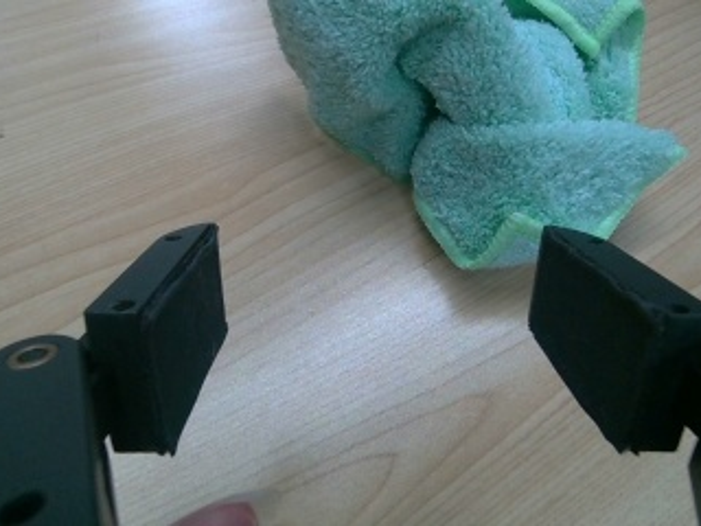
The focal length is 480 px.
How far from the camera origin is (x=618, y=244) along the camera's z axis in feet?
0.650

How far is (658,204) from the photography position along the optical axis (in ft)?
0.687

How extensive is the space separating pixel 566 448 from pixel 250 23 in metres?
0.259

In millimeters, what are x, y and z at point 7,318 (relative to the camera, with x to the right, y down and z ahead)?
(-125, 20, 171)

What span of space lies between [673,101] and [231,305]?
0.244 meters

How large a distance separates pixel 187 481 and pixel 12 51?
0.243 m

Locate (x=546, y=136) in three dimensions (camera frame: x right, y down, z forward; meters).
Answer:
(0.064, -0.041, 0.156)

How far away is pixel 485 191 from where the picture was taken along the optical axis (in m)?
0.167

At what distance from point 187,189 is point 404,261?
98 millimetres

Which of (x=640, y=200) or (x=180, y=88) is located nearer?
(x=640, y=200)

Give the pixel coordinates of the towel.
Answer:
(496,121)

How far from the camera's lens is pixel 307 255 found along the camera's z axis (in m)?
0.189

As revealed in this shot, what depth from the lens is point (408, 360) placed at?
0.168m

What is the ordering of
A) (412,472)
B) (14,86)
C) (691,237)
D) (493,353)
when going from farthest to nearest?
(14,86)
(691,237)
(493,353)
(412,472)

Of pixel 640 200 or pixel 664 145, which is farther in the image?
pixel 640 200

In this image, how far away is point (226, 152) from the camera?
21.6 cm

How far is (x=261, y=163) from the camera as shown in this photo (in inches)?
8.40

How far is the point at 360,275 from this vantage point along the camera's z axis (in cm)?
18.6
